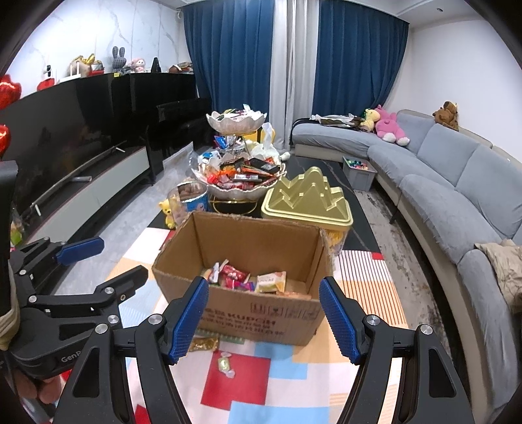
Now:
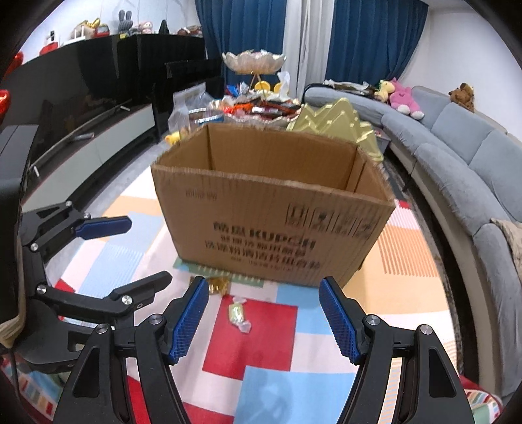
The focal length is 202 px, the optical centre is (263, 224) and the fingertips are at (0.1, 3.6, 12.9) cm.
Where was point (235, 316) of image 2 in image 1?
[223, 366]
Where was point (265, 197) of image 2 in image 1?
[234, 298]
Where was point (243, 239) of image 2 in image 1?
[224, 317]
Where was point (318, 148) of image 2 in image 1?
[286, 232]
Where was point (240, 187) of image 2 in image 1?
[216, 291]
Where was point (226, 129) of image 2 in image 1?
[208, 217]
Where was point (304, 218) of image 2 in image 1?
[263, 309]
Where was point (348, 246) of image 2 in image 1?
[301, 323]
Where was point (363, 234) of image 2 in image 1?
[310, 317]
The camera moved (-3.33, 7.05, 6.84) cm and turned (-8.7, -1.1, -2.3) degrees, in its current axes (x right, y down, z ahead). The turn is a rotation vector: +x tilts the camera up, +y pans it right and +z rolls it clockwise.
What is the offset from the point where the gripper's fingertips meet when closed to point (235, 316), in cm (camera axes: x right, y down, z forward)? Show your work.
Same point in image 1: (223, 366)
Lens distortion: too large to triangulate
Estimated depth ≈ 21.2 cm
Right of the camera ≈ -3.3 cm
Down from the camera ≈ 10.5 cm
Offset = (right, down, depth) - fingertips = (-3.3, 10.5, 21.2) - (0.1, 3.6, 12.9) = (-3.4, 6.9, 8.3) cm
Between the fingers? no
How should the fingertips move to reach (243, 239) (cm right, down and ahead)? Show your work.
Same point in image 1: (224, 317)
Lens distortion: too large to triangulate
Estimated depth ≈ 20.3 cm
Right of the camera = (x - centre x) * depth / focal length = (243 - 263) * 20.3 / 202 = -2.0 cm
Down from the camera = (y - centre y) * depth / focal length = (239 - 224) * 20.3 / 202 = 1.5 cm
Offset = (right, down, depth) - fingertips = (-2.0, 1.5, 20.3) - (0.1, 3.6, 12.9) = (-2.1, -2.1, 7.4) cm
Between the fingers? no
